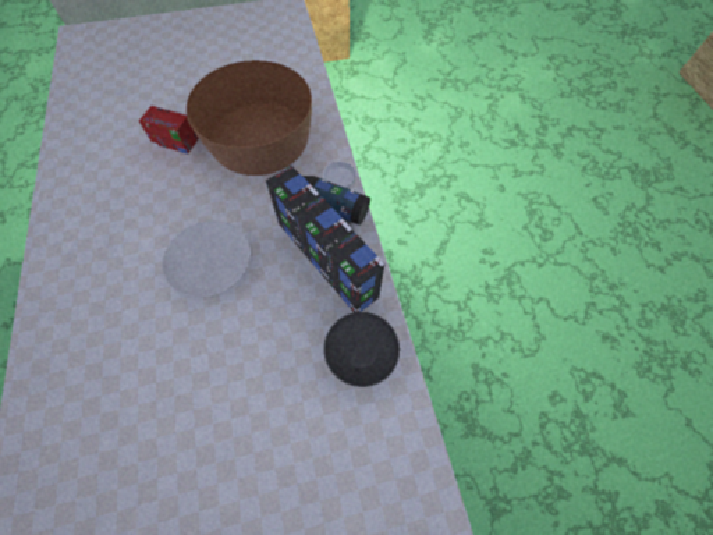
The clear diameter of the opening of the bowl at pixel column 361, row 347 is 101 millimetres.
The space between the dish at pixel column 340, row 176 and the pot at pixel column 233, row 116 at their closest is 57 millimetres.
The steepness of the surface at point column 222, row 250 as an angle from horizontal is 0 deg.
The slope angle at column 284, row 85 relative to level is 80 deg.
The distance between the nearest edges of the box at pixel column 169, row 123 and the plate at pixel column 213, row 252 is 167 millimetres.
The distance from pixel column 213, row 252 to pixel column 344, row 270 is 255 millimetres.
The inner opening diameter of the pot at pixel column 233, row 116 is 212 millimetres.
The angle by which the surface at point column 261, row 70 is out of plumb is 7 deg.
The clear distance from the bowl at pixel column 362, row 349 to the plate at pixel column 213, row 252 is 165 millimetres.
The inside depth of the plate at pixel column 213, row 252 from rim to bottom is 9 millimetres.
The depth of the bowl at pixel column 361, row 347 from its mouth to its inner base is 23 millimetres.
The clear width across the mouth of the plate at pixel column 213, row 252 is 133 millimetres.
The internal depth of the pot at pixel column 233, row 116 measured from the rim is 84 millimetres.
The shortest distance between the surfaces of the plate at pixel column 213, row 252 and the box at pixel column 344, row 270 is 58 millimetres.
